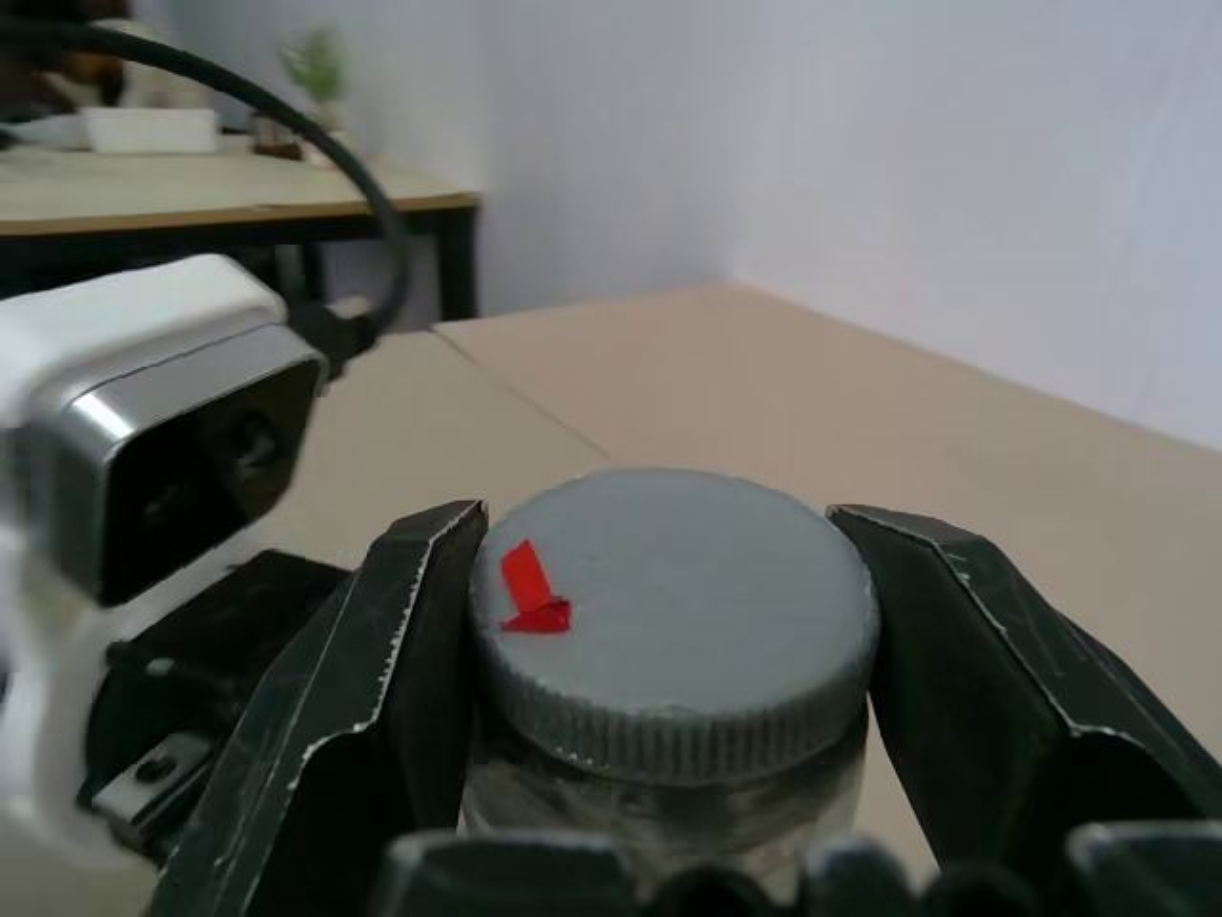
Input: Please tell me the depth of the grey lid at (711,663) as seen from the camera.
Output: 73 millimeters.
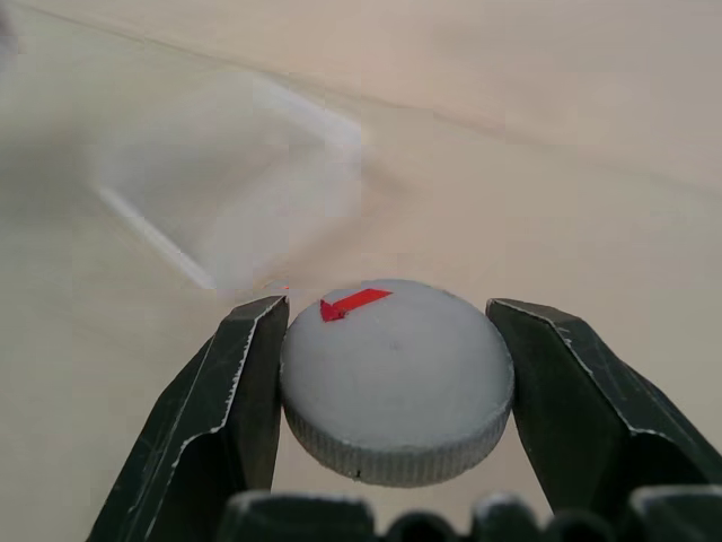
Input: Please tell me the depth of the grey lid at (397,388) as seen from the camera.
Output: 77 millimeters.
